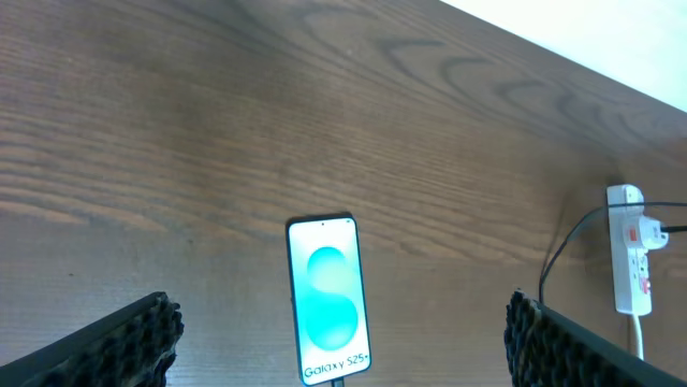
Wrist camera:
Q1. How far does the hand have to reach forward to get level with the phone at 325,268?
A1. 8 in

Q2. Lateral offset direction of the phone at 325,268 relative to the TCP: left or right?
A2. Left

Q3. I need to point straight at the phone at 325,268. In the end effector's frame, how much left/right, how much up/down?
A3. Left: 1 in and down: 6 in

